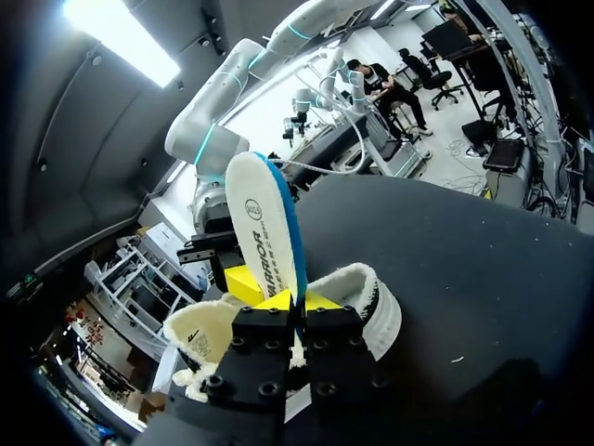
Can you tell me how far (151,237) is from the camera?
3124mm

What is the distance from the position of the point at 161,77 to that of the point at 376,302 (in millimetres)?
2530

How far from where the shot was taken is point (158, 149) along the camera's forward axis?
3382 millimetres

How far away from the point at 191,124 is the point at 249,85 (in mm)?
5017

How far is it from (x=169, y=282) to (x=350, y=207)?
12.140ft

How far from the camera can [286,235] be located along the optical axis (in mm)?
96

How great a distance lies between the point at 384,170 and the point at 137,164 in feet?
14.77

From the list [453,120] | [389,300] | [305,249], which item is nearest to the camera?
[389,300]

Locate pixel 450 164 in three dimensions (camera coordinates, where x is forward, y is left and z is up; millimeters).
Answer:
(1274, -1310, 461)

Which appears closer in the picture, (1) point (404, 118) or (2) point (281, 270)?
(2) point (281, 270)

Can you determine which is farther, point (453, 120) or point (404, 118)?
point (404, 118)

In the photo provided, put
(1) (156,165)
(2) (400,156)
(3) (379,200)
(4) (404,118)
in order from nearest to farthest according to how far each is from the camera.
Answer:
1. (3) (379,200)
2. (2) (400,156)
3. (4) (404,118)
4. (1) (156,165)

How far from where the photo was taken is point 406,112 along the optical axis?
2501mm

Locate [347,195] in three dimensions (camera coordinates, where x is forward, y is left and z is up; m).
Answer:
(0.391, -0.100, 0.047)

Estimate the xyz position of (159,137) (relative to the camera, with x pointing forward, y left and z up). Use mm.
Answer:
(3153, 2993, 1743)

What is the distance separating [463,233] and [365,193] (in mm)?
215

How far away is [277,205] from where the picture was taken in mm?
96

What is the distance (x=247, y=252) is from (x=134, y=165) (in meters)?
4.58

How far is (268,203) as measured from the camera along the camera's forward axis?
0.10 metres

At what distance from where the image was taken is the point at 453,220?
5.87 inches

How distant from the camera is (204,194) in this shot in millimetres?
295

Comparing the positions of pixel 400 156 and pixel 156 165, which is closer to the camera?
pixel 400 156

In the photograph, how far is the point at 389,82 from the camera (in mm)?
1724
